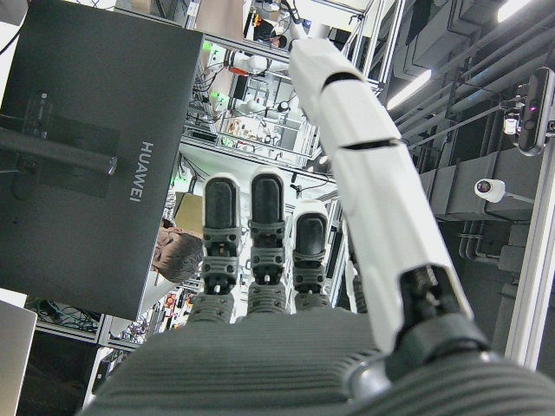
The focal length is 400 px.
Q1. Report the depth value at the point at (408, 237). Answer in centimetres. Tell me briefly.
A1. Depth: 8.4 cm.

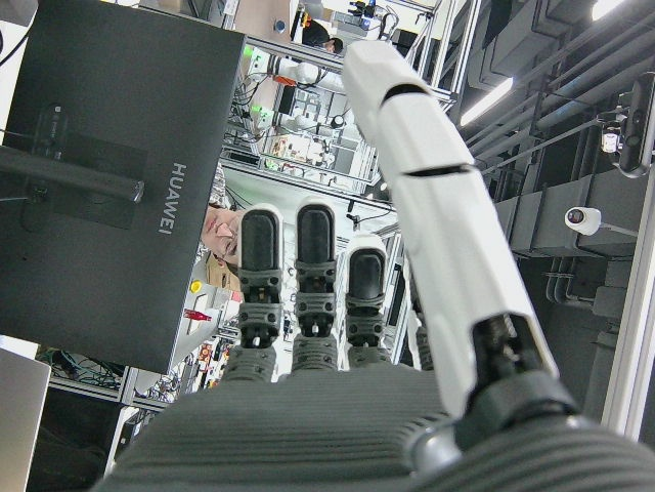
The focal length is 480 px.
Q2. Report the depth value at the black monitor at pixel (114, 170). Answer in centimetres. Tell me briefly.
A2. Depth: 69.6 cm.

